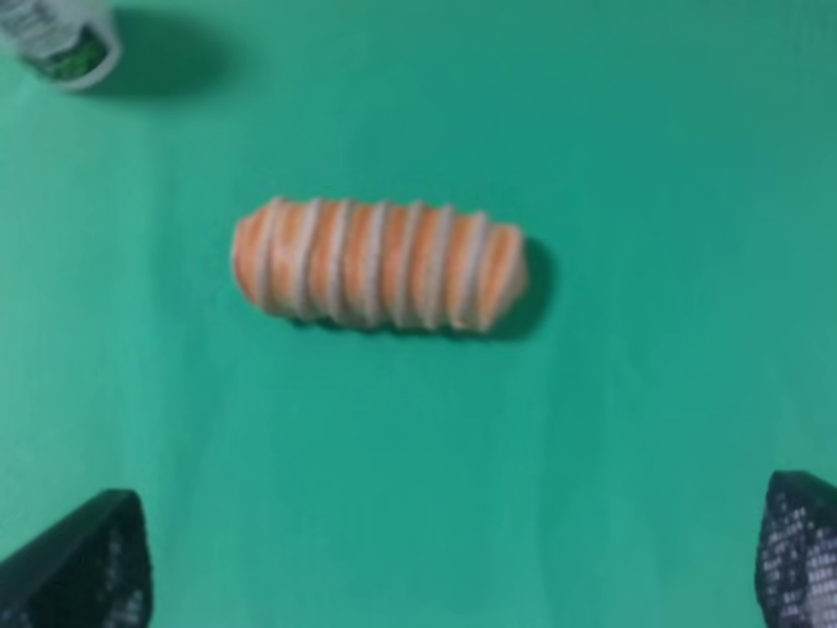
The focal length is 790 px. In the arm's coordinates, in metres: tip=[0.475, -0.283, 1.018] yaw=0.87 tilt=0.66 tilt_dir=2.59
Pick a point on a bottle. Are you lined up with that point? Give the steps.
Bottle: at (59, 39)
Going straight down, the gripper lands at: (489, 528)
Error right in the image ≈ -0.222 m
Error up in the image ≈ 0.255 m
Image right, in the arm's axes = (cos(yaw), sin(yaw)) = (cos(0.87), sin(0.87)) = (0.645, 0.764)
Image up, in the arm's axes = (-sin(yaw), cos(yaw)) = (-0.764, 0.645)
Move = error right · image right + error up · image up = -0.222 · (0.645, 0.764) + 0.255 · (-0.764, 0.645) = (-0.338, -0.005) m
Goal = tip + move = (0.475, -0.283) + (-0.338, -0.005) = (0.137, -0.288) m
Distance to move = √((-0.338)² + (-0.005)²) = 0.338 m
Lined up (within 0.02 m)? 0.338 ≥ 0.02, so no
